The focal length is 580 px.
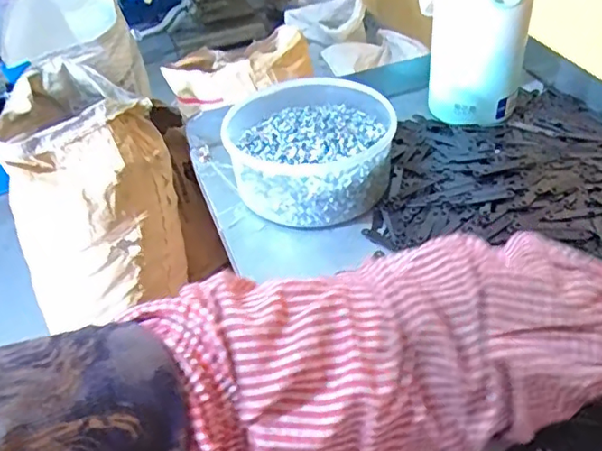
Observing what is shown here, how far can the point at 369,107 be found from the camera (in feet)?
1.831

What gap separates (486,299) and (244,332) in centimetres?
11.4

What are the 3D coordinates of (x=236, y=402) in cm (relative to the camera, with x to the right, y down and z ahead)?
(-2.9, 7.9, 26.1)

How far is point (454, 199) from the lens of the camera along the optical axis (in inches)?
18.96

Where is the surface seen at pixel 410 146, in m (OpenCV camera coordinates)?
(0.108, -0.078, 0.568)

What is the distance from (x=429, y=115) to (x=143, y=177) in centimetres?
75.9

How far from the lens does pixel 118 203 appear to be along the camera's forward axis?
118.5cm

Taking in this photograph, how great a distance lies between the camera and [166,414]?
23.6 centimetres

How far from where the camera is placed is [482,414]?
0.267 metres

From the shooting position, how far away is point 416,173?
20.85 inches

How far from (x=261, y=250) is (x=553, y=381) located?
294mm

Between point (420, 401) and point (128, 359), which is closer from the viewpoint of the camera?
point (128, 359)

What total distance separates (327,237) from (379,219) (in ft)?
0.162

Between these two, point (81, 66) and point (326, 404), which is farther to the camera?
point (81, 66)

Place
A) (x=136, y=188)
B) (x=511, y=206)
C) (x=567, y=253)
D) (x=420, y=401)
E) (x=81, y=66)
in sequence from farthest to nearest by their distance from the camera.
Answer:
1. (x=81, y=66)
2. (x=136, y=188)
3. (x=511, y=206)
4. (x=567, y=253)
5. (x=420, y=401)

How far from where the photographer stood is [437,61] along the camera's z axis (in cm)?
58.5

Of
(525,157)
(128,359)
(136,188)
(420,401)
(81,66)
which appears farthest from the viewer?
(81,66)

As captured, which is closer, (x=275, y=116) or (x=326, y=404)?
(x=326, y=404)

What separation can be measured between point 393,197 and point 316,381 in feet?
0.913

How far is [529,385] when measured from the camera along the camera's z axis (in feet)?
0.848

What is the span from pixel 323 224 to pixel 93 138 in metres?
0.817

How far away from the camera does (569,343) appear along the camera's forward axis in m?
0.265

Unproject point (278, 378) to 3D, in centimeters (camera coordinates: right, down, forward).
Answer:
(-1.0, 6.8, 25.7)
